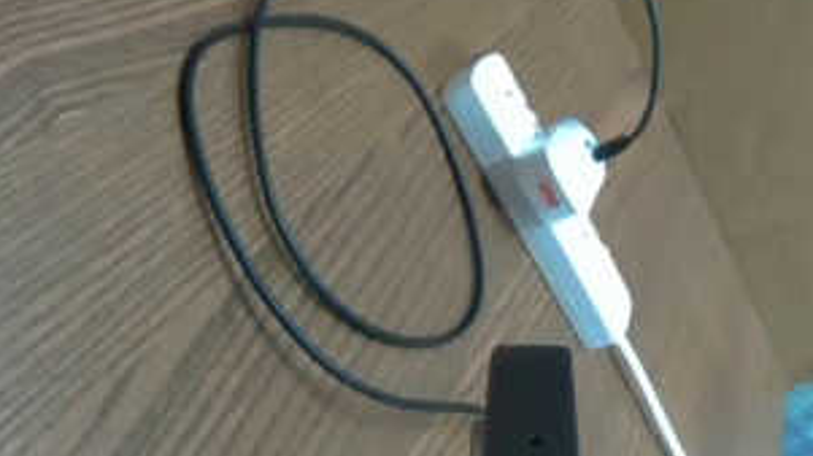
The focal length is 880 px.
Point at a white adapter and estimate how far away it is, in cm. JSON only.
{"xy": [544, 168], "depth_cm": 52.1}
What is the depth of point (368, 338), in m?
0.410
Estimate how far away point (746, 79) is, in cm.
87.3
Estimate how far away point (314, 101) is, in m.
0.425
